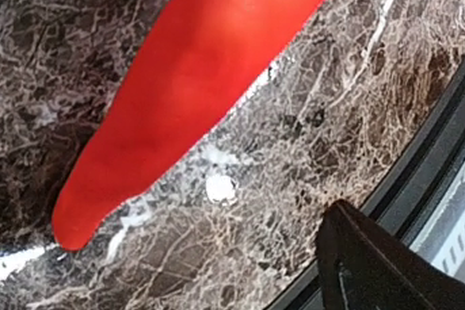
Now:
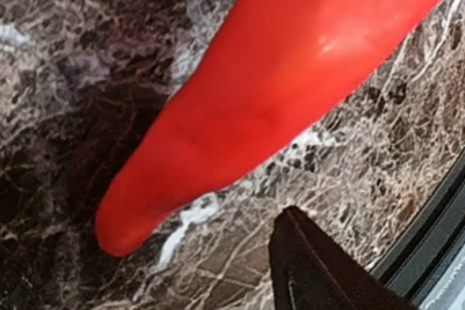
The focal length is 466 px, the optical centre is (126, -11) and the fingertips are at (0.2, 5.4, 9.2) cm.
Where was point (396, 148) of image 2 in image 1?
[318, 164]
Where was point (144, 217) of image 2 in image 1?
[82, 219]
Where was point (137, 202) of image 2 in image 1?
[75, 207]
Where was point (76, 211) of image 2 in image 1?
[39, 217]
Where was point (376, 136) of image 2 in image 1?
[295, 154]
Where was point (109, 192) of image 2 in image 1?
[57, 202]
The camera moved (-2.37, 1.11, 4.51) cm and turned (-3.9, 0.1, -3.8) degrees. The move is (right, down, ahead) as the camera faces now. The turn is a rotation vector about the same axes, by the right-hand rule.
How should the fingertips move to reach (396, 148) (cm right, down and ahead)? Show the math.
Match in image 1: (318, 164)
Lens distortion: too large to triangulate
Estimated depth ≈ 16.0 cm
Right of the camera ≈ 11.0 cm
Down from the camera ≈ 6.4 cm
Offset = (right, down, depth) - fingertips = (11.0, 6.4, 16.0) - (0.2, 5.4, 9.2) = (10.8, 1.0, 6.8) cm
If I closed now, would that point be between the fingertips? no
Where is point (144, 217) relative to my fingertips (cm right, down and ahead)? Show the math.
Match in image 1: (82, 219)
Lens distortion: too large to triangulate
Estimated depth ≈ 10.0 cm
Right of the camera ≈ 0.4 cm
Down from the camera ≈ 5.3 cm
Offset = (right, down, depth) - fingertips = (0.4, 5.3, 10.0) - (0.2, 5.4, 9.2) = (0.2, -0.1, 0.8) cm
If I closed now, would that point be between the fingertips? maybe
